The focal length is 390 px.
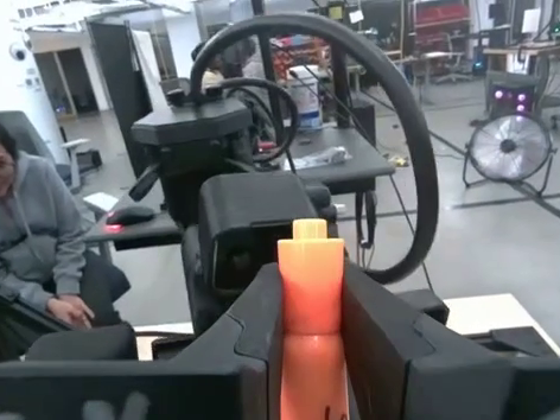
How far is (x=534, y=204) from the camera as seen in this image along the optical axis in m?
2.81

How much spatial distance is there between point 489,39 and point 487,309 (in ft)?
15.95

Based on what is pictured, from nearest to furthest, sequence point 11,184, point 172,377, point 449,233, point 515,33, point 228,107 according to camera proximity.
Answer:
point 172,377, point 228,107, point 11,184, point 449,233, point 515,33

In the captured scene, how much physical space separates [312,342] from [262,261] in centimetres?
7.6

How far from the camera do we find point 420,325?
2.76 inches

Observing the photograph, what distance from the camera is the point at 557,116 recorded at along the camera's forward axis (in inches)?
163.52

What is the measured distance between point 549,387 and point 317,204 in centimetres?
13.7

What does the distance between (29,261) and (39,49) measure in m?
4.26

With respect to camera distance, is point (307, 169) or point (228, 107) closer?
point (228, 107)

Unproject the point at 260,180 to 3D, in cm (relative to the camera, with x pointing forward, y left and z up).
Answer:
(16.9, 0.9, 1.3)

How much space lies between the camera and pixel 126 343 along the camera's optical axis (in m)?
0.15

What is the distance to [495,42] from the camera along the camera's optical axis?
443.5 cm

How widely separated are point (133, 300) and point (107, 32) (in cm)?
185.1

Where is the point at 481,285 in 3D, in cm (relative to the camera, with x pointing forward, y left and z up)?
(206.0, -107.0, -40.2)

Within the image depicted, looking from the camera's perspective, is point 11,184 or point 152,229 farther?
point 11,184

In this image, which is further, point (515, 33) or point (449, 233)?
point (515, 33)

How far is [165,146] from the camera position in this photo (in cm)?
20.2

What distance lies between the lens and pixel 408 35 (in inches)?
177.90

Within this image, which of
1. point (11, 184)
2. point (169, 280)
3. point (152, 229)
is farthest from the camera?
point (169, 280)

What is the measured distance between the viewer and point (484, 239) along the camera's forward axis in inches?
97.57

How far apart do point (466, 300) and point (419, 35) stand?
4.73 metres

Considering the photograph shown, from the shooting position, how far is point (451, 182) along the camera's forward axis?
3.35 metres

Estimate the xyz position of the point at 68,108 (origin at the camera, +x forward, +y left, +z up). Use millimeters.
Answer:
(4517, 2526, 1209)
